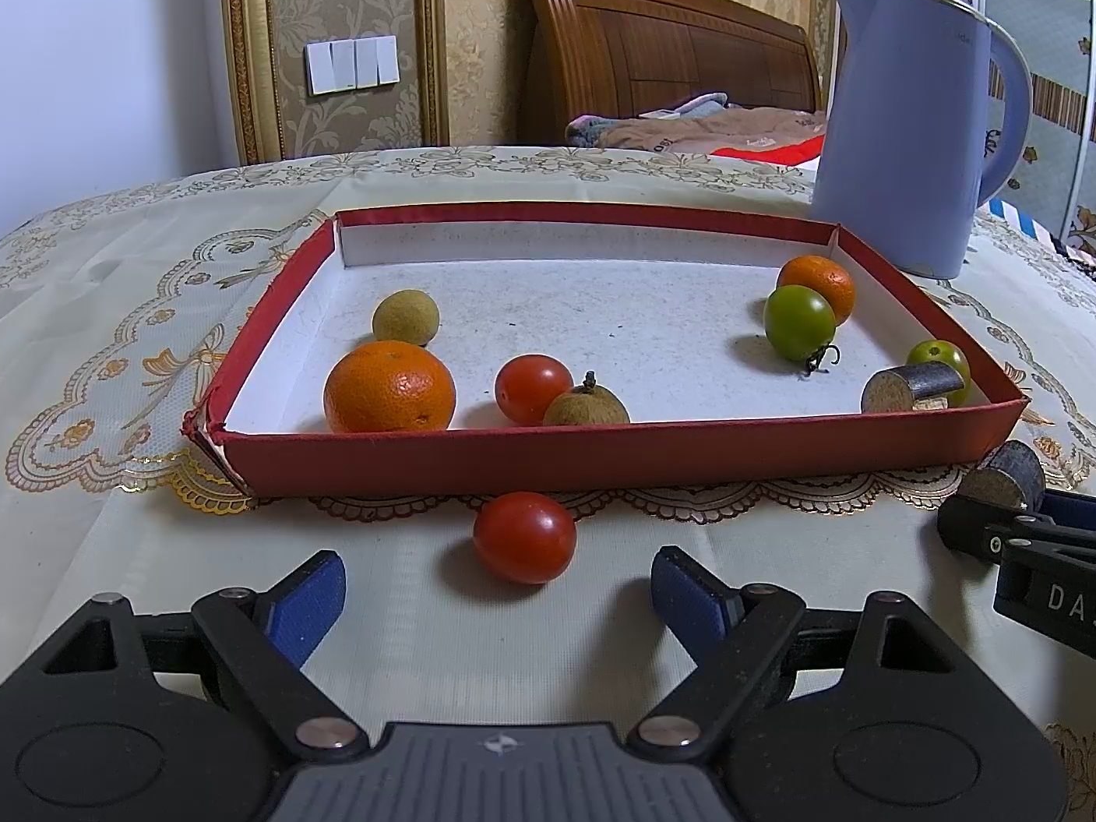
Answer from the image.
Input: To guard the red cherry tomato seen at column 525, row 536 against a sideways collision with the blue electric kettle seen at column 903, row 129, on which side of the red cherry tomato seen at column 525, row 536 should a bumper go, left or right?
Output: Right.
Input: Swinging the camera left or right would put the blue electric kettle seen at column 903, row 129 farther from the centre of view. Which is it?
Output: Left.
